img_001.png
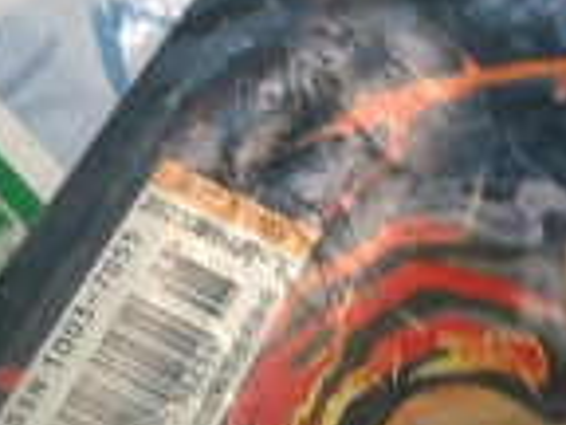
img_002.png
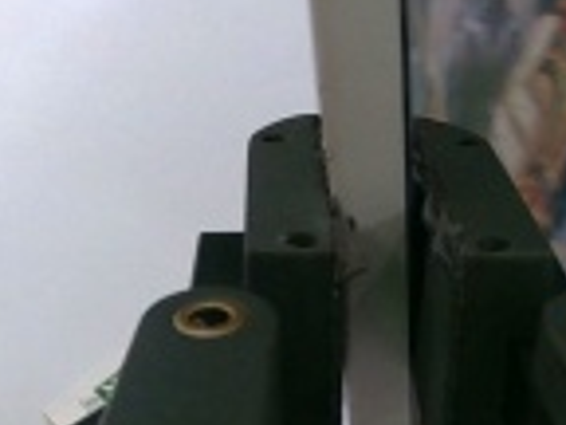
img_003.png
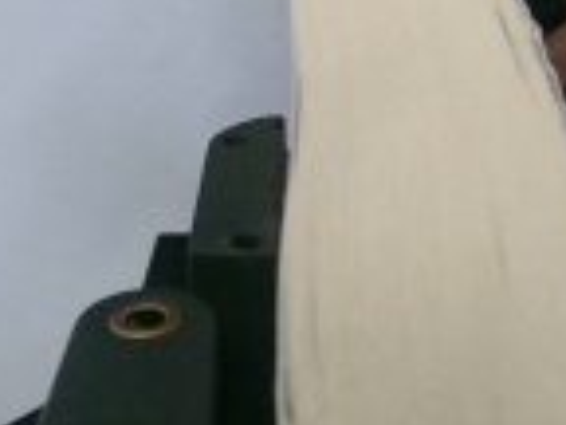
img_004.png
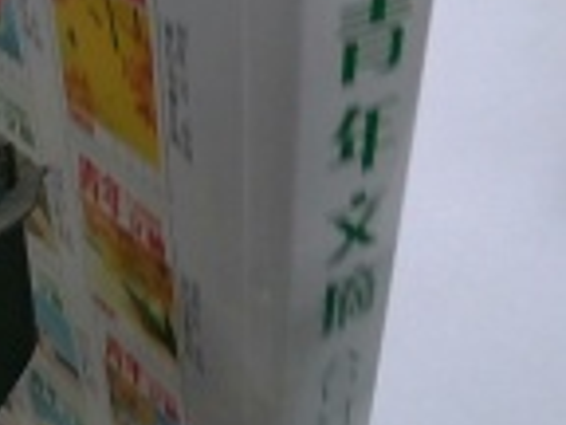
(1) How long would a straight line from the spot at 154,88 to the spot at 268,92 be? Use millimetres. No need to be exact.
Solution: I get 21 mm.
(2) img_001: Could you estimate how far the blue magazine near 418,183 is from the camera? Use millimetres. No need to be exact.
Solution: Maybe 100 mm.
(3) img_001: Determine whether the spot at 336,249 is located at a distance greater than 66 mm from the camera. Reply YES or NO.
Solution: YES
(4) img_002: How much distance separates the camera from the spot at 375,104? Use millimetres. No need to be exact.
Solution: About 85 mm.
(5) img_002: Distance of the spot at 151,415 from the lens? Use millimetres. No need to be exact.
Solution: It's 64 mm away.
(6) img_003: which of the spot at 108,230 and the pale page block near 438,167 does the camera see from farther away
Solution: The spot at 108,230 is farther.
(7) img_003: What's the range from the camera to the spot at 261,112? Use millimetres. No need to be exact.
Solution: The depth is 447 mm.
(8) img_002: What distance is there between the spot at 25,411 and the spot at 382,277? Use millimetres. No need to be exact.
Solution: Approximately 179 mm.
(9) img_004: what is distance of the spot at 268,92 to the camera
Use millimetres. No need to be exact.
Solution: Its depth is about 84 mm.
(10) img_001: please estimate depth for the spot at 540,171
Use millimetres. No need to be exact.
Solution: It's 101 mm away.
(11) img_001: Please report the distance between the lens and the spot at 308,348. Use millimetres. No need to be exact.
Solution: I'd estimate 92 mm.
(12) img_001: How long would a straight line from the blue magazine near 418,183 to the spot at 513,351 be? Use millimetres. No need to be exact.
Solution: ~22 mm
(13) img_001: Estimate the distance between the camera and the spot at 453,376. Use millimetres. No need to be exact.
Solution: Somewhere near 91 mm.
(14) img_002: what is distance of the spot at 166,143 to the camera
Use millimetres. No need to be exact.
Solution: I'd say 326 mm.
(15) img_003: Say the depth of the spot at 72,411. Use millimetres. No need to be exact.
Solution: Somewhere near 66 mm.
